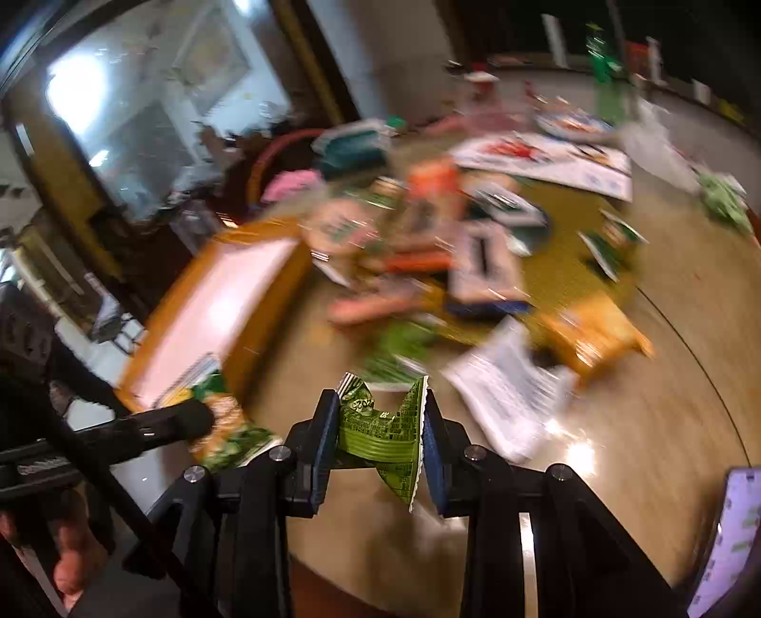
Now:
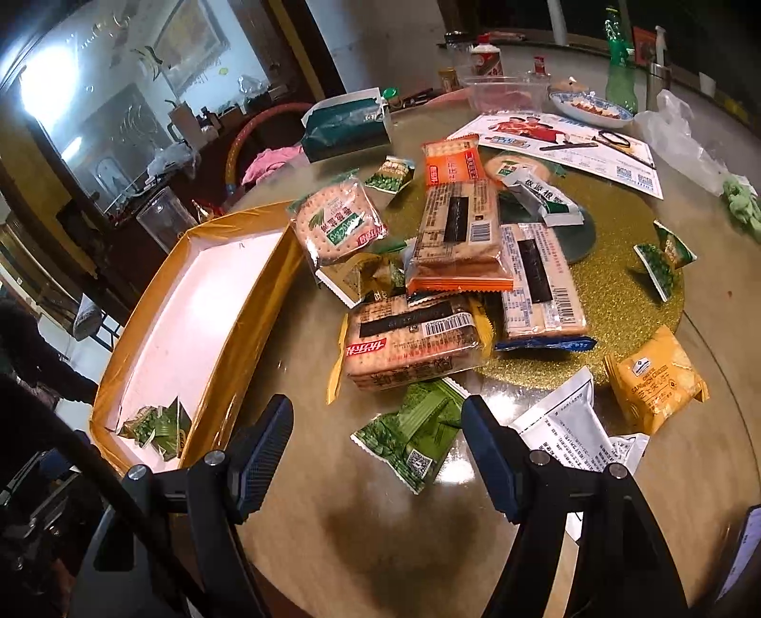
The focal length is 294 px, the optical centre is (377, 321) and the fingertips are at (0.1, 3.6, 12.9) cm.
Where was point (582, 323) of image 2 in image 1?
[516, 290]
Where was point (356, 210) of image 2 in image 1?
[359, 220]
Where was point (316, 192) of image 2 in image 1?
[327, 206]
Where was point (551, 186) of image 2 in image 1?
[514, 194]
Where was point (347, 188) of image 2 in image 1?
[352, 204]
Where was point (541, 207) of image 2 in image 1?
[500, 211]
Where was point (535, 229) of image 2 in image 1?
[489, 226]
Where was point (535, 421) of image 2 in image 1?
[471, 363]
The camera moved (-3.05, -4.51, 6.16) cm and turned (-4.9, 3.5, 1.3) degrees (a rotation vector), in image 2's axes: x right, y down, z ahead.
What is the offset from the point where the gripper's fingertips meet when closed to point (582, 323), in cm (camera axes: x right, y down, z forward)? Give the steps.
Match in image 1: (516, 290)
Lens distortion: too large to triangulate
Depth by eye: about 14.9 cm
Right of the camera: about 12.6 cm
Down from the camera: about 0.1 cm
From the fingertips = (right, down, depth) - fingertips = (12.6, 0.1, 14.9) - (0.1, 3.6, 12.9) = (12.5, -3.5, 2.0) cm
If I closed now, would that point be between the fingertips? no
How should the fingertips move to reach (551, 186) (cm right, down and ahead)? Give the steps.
Match in image 1: (514, 194)
Lens distortion: too large to triangulate
Depth by eye: about 22.5 cm
Right of the camera: about 16.8 cm
Down from the camera: about -13.1 cm
From the fingertips = (right, down, depth) - fingertips = (16.8, -13.1, 22.5) - (0.1, 3.6, 12.9) = (16.7, -16.7, 9.6) cm
If I closed now, would that point be between the fingertips? no
